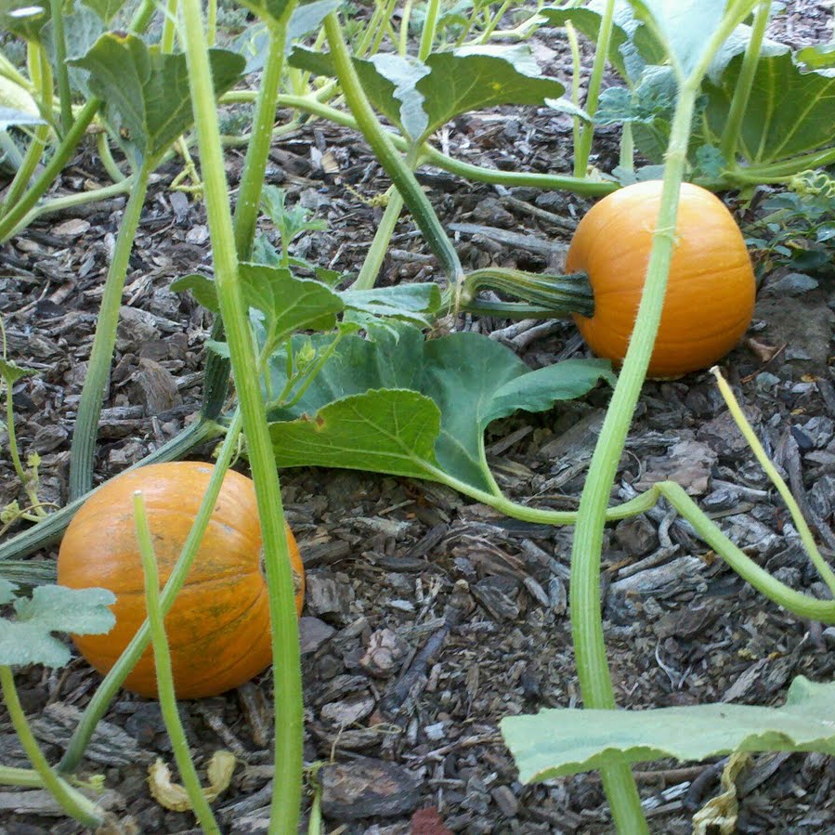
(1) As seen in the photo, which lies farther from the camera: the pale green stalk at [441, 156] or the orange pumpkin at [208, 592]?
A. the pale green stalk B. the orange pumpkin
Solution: A. the pale green stalk
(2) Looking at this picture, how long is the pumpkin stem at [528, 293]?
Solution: 0.4 ft
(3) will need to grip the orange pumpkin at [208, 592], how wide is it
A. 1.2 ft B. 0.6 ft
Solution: B. 0.6 ft
